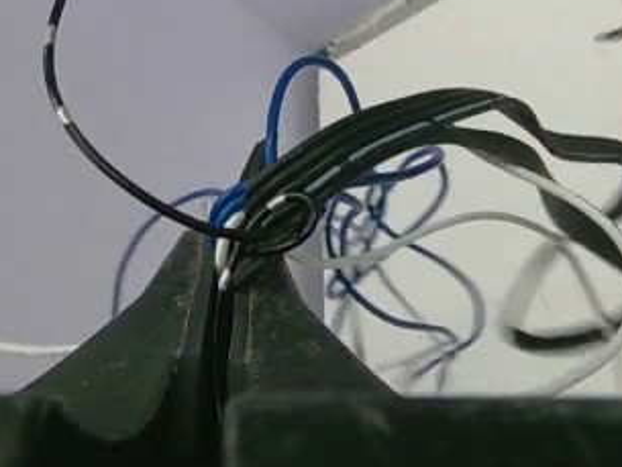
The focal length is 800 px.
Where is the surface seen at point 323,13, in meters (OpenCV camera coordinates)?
(0.012, -0.212, 0.753)

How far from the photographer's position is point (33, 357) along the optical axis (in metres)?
0.46

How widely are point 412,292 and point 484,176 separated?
100mm

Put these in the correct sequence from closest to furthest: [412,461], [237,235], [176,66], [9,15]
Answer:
[412,461]
[237,235]
[9,15]
[176,66]

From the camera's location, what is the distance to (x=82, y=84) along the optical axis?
21.54 inches

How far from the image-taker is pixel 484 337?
21.31 inches

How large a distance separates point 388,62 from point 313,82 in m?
0.09

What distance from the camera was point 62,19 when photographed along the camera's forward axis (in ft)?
1.80

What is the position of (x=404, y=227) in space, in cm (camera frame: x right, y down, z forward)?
(7.1, -0.6, 62.3)

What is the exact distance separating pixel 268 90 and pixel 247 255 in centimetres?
61.9

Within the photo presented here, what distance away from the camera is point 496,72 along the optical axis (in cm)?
61.9

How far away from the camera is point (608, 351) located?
1.548ft

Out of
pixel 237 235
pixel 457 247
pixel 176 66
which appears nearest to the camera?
pixel 237 235

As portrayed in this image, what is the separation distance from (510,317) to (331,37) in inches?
14.48

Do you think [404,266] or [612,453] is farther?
[404,266]

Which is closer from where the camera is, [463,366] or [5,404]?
[5,404]

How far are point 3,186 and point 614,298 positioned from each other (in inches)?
14.70

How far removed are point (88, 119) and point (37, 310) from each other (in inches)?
5.72

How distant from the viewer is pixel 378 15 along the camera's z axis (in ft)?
2.46

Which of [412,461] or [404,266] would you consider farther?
[404,266]

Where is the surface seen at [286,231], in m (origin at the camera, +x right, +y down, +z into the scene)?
(-0.004, -0.001, 0.118)

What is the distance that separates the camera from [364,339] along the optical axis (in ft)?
2.00

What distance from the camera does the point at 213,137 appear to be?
64.3cm
